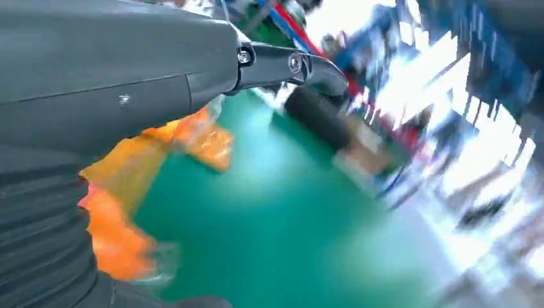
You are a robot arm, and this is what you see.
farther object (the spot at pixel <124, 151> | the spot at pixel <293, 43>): spot at pixel <293, 43>
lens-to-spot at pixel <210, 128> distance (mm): 548
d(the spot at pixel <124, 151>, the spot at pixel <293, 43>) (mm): 2487
